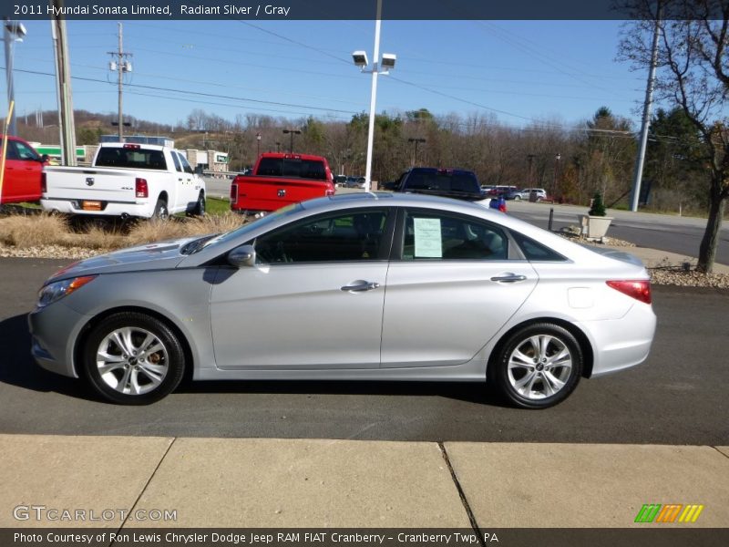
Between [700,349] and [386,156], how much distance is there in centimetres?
7035

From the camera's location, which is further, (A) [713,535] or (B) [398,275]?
(B) [398,275]

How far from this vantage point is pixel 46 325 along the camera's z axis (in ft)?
13.5

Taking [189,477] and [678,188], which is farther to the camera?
[678,188]

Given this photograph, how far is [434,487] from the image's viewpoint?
3270 mm

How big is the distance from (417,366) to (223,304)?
1.49m

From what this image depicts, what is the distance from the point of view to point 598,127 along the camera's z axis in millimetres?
74750

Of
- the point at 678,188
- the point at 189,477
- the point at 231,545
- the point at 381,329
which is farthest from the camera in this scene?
the point at 678,188

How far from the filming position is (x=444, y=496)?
3186 millimetres

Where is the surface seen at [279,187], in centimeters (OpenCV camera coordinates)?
(-175, -176, 1181)

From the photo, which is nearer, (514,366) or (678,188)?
(514,366)

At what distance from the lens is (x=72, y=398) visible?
168 inches

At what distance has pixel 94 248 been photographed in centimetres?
1020

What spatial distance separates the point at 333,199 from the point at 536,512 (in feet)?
9.08

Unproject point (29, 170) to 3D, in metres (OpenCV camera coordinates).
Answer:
(-7.88, -2.43, 13.56)

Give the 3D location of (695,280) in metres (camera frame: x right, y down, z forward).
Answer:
(5.89, 0.12, 10.26)

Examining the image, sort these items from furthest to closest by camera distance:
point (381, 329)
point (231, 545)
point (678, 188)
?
point (678, 188), point (381, 329), point (231, 545)

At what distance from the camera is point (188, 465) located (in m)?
3.38

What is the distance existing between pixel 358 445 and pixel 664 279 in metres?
8.56

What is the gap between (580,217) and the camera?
1870 cm

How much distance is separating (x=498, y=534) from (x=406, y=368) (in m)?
1.56

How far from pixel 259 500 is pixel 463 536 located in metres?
1.08

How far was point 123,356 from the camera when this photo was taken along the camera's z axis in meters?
4.11
